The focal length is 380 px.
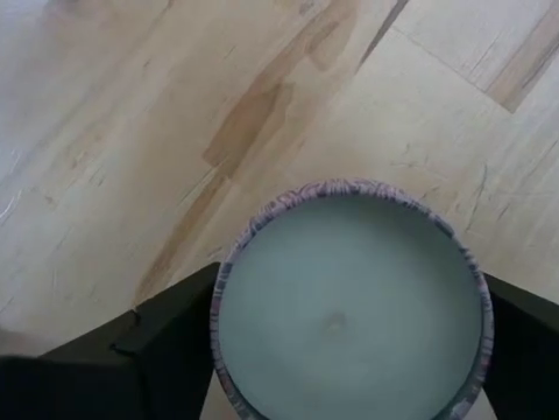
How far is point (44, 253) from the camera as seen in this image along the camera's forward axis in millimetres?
122

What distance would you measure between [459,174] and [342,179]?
0.04 metres

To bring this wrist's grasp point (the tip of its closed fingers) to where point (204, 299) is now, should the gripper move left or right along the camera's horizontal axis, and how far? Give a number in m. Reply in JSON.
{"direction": "left", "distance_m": 0.035}

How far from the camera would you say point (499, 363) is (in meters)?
0.08

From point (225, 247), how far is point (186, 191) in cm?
2.1

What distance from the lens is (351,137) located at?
0.371ft

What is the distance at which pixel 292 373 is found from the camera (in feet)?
0.28

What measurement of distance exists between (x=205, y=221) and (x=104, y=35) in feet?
0.21

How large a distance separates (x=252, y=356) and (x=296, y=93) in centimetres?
7.5

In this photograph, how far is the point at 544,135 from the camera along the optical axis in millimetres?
108

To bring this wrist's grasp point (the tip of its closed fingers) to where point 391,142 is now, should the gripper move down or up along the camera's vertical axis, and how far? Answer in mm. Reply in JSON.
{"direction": "up", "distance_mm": 40}

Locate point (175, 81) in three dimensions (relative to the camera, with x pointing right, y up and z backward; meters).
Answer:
(-0.032, 0.039, -0.118)

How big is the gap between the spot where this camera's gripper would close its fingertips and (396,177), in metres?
0.04

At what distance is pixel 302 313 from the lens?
85mm

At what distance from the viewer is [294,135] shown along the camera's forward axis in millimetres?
115

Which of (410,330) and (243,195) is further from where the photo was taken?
(243,195)

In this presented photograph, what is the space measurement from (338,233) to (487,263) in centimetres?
5.9

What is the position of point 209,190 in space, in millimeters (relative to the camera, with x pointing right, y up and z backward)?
(-21, 6, -117)

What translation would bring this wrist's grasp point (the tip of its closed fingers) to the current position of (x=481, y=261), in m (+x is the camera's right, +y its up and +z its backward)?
(0.043, 0.004, -0.001)

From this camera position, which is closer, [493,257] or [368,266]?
[368,266]

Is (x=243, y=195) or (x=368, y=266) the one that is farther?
(x=243, y=195)

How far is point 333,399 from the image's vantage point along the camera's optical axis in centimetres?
8.7

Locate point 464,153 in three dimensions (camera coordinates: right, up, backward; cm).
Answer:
(5.6, 1.7, -11.0)

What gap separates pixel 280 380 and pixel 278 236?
34mm

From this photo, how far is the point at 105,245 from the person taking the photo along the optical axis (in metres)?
0.12
